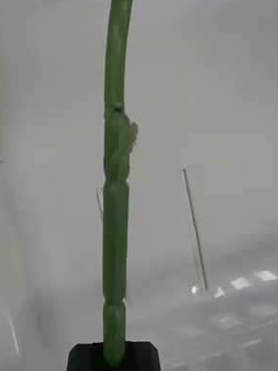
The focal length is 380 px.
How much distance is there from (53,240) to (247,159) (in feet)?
0.408

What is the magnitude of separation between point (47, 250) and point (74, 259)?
0.053 feet

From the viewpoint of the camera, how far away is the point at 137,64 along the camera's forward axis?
21.1 centimetres

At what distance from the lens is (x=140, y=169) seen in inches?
8.65

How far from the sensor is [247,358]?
0.230 meters

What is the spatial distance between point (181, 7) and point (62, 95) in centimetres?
8.3

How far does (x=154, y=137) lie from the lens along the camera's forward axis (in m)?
0.219

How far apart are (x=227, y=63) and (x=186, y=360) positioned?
6.96 inches

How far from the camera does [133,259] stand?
0.228 meters

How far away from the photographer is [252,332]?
24.4 cm

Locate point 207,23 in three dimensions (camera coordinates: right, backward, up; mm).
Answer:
(39, -215, 92)

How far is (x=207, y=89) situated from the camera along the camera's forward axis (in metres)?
0.221

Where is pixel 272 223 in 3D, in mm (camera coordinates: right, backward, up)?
(82, -243, -23)

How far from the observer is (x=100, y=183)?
0.716ft

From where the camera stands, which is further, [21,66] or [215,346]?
[215,346]

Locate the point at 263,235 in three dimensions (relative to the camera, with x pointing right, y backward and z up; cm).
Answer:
(7.7, -24.3, -3.0)

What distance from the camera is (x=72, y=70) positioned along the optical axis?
8.05 inches

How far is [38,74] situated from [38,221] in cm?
8.2

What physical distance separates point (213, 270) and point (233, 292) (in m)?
0.020
